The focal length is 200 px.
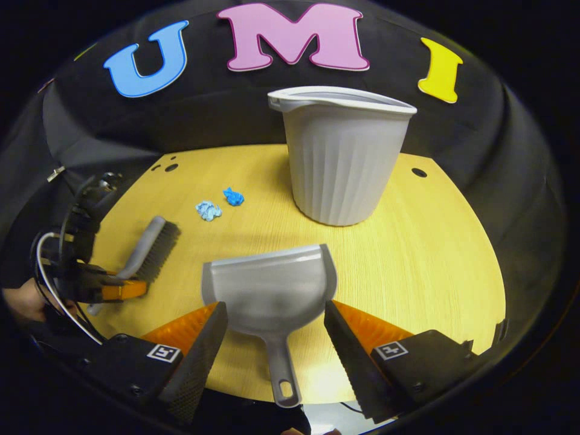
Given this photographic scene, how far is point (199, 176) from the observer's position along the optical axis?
0.476 metres

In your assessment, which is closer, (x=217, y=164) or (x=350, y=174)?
(x=350, y=174)

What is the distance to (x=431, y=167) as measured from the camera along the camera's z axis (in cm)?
46.8

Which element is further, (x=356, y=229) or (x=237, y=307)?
(x=356, y=229)

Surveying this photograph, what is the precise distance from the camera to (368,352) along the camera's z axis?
0.228 ft

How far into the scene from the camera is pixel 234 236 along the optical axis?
0.331 meters

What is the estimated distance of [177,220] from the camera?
0.362m

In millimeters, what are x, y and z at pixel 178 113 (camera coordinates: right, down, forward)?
(-322, -360, 426)

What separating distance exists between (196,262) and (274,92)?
0.327 meters

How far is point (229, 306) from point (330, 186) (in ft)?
0.780

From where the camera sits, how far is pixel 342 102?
156 millimetres

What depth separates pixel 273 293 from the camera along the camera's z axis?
248 mm

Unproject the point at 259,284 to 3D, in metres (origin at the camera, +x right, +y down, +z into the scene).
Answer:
(-0.042, 0.109, 0.258)

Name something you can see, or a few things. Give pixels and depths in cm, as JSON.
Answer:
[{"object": "dustpan", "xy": [271, 292], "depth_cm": 24.9}, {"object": "yellow desktop", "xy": [428, 254], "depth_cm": 28.2}]

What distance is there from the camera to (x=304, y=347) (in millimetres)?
196

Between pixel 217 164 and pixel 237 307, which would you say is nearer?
pixel 237 307

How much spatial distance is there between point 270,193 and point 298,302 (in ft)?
0.870

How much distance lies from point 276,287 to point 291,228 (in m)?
0.127
